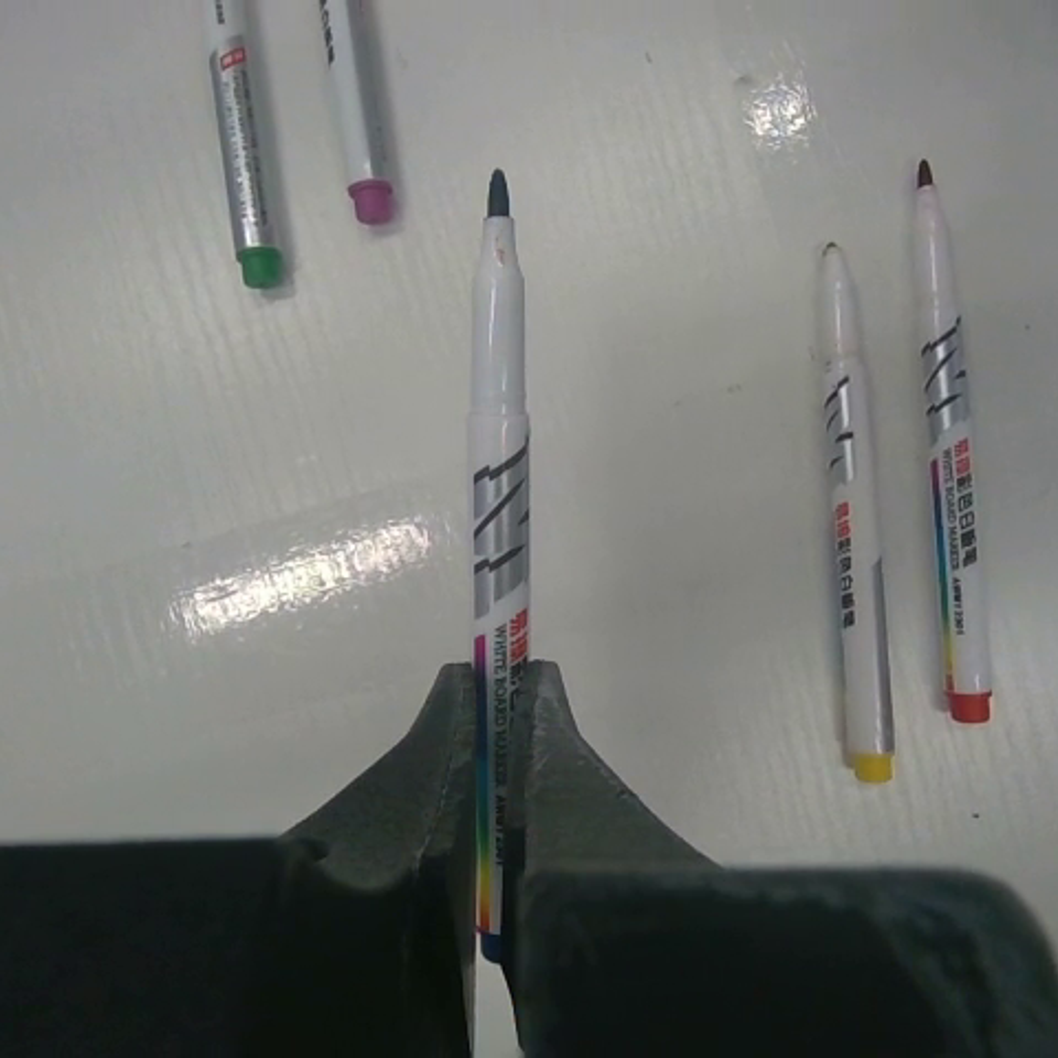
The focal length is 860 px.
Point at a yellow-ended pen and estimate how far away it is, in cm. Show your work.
Pixel: (847, 530)
Opposite edges: (836, 245), (872, 781)
Size in pixels = sqrt((872 - 836)^2 + (781 - 245)^2) = 537 px
Physical size ≈ 13.0 cm
Distance = focal length * physical size / size in pixels = 860 * 13.0 / 537 = 20.8 cm
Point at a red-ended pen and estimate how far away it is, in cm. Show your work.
Pixel: (946, 463)
Opposite edges: (929, 163), (971, 724)
Size in pixels = sqrt((971 - 929)^2 + (724 - 163)^2) = 563 px
Physical size ≈ 13.5 cm
Distance = focal length * physical size / size in pixels = 860 * 13.5 / 563 = 20.6 cm
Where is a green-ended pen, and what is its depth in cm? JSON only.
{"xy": [239, 155], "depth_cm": 20.4}
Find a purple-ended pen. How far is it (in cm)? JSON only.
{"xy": [351, 111], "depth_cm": 20.5}
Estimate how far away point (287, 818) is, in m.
0.22
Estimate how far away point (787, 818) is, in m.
0.21
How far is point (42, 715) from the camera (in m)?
0.22
